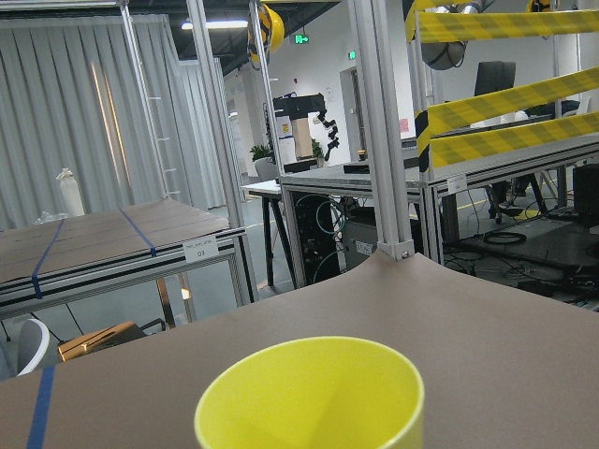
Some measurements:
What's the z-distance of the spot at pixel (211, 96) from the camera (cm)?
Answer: The spot at pixel (211, 96) sits about 103.5cm away.
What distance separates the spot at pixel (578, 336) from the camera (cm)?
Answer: Roughly 32.7cm.
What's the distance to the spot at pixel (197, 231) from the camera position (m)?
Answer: It's roughly 1.145m from the lens.
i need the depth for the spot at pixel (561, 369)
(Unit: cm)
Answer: Roughly 29.3cm.
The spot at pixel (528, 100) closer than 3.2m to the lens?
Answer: yes
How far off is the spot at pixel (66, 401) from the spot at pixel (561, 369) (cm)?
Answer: Best guess: 37.5cm.
